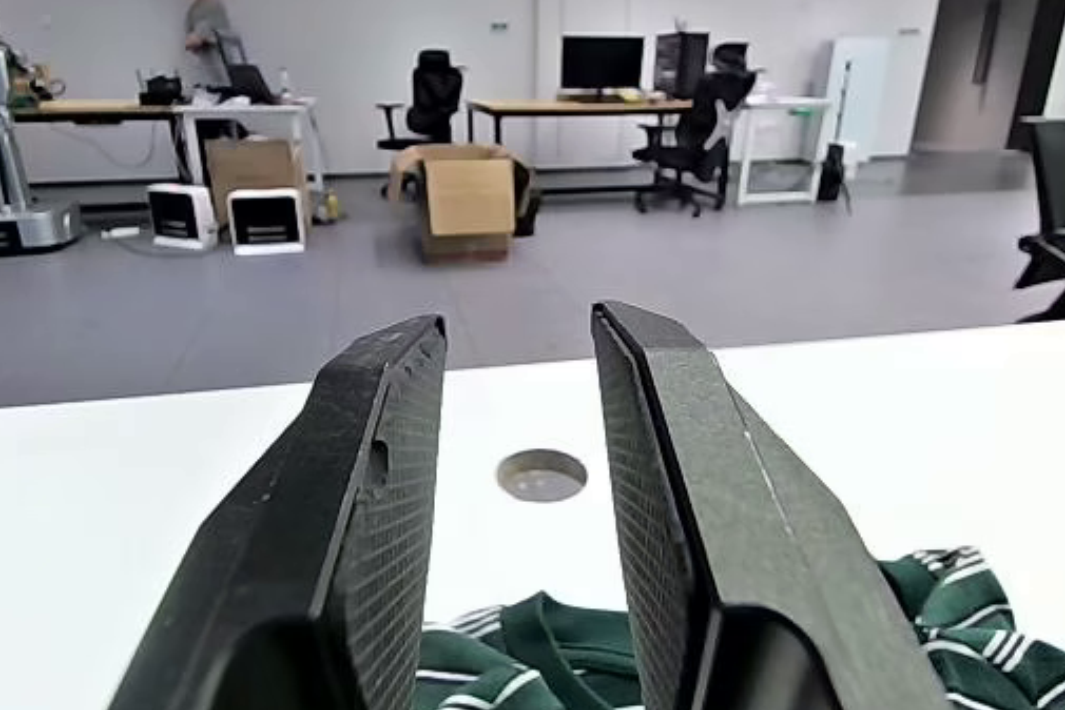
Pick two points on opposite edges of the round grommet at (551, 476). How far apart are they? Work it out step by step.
True span ≈ 5.7 cm
Opposite edges: (494, 476), (587, 476)
Span in pixels = 587 − 494 = 93 px
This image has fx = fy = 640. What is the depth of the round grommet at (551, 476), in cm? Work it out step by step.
Distance from the camera = focal length × true span / span in pixels = 640 × 5.7 / 93 = 39.2 cm
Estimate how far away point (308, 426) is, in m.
0.067
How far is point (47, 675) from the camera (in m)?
0.271
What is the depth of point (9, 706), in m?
0.258
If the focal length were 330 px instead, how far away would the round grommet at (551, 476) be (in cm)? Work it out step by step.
Distance from the camera = focal length × true span / span in pixels = 330 × 5.7 / 93 = 20.2 cm
